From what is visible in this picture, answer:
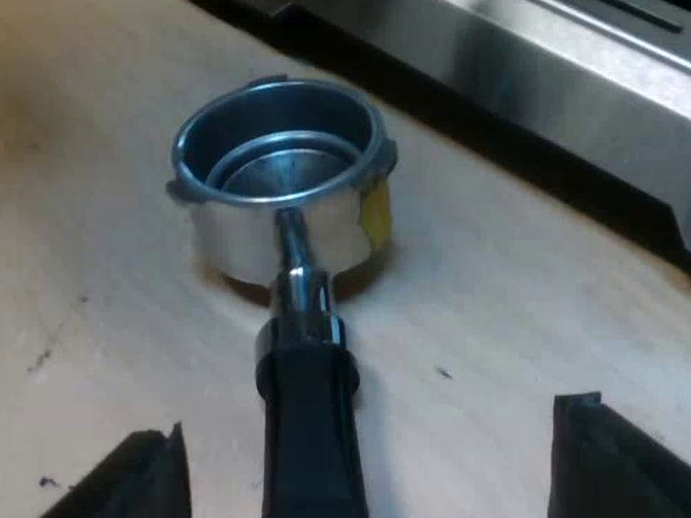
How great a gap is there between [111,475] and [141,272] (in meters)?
0.16

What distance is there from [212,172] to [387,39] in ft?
0.27

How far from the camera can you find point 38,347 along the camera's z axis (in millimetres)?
235

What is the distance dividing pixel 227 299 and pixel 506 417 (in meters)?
0.09

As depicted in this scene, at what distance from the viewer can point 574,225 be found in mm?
274

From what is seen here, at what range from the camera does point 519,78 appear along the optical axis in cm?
26.1

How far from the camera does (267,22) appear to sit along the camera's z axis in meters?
0.34

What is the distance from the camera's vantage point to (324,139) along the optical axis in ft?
0.86

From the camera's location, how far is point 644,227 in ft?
0.90

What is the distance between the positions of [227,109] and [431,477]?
120 millimetres

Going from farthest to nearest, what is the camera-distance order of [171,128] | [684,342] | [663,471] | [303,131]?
[171,128] > [303,131] > [684,342] > [663,471]

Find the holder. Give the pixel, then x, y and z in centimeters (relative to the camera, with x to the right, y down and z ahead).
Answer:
(282,184), at (-1.9, -2.3, 25.8)

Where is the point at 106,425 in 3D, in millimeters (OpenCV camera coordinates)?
(-62, 43, 219)

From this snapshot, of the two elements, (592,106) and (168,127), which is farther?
(168,127)

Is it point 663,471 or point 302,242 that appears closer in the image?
point 663,471

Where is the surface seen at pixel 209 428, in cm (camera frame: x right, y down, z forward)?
(-3.5, 4.4, 21.9)

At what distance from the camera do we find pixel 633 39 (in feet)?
0.81

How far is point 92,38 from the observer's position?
1.108 ft
